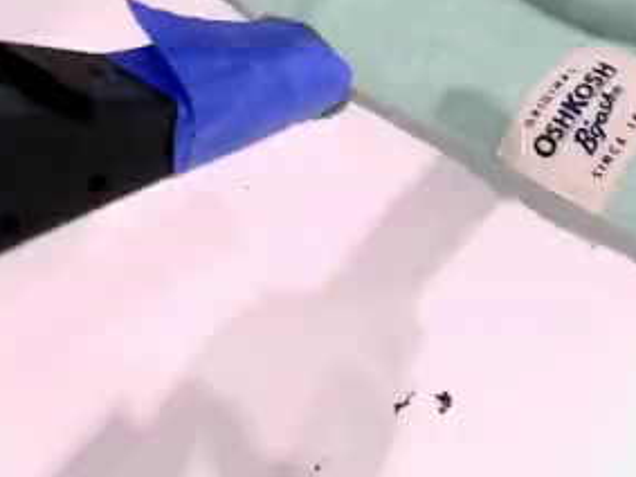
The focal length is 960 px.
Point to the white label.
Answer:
[583,113]

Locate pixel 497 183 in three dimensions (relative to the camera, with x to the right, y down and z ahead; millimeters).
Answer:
(29, -10, 156)

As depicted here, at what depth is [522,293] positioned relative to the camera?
0.496 feet

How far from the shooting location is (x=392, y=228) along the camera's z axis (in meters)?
0.16

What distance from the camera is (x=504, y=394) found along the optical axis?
0.492ft

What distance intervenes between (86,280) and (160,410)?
3.0 cm

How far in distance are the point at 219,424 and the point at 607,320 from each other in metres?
0.07

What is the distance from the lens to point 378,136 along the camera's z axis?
16.6 cm

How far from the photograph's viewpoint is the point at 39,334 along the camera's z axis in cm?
18.5

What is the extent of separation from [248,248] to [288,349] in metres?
0.02

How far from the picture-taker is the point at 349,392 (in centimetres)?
16.0

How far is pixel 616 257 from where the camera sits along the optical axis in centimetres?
14.6

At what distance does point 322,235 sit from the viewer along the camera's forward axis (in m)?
0.17

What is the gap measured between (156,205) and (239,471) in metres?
0.05

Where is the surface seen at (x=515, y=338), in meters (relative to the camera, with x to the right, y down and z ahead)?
(0.031, 0.017, 0.151)
